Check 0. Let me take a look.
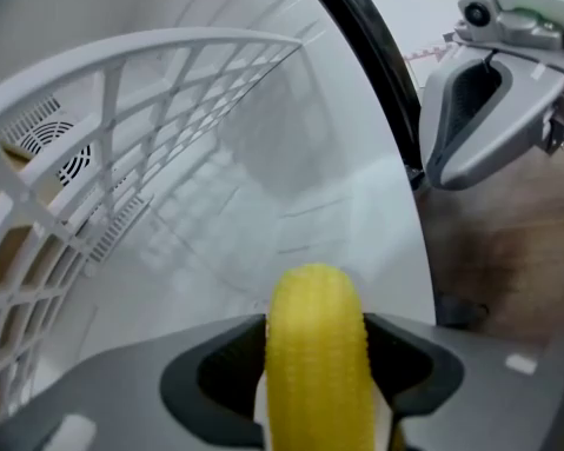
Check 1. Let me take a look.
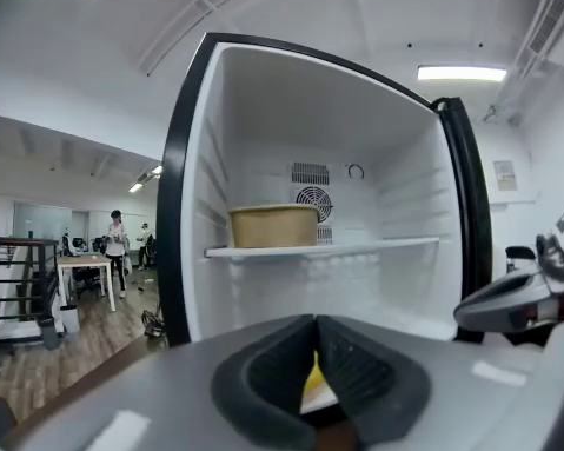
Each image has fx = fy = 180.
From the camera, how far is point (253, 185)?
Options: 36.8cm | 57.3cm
36.8cm
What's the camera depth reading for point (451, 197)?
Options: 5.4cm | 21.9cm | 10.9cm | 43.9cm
21.9cm
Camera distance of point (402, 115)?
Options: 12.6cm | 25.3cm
25.3cm
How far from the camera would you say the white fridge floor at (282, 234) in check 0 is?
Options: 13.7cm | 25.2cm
25.2cm
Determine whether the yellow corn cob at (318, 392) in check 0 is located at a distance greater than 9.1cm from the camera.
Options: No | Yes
No
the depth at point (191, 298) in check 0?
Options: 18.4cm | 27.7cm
18.4cm
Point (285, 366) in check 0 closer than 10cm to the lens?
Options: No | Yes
Yes
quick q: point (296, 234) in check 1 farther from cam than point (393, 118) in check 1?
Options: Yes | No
No
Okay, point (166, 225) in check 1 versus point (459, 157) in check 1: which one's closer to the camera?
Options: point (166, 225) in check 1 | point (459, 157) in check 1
point (166, 225) in check 1
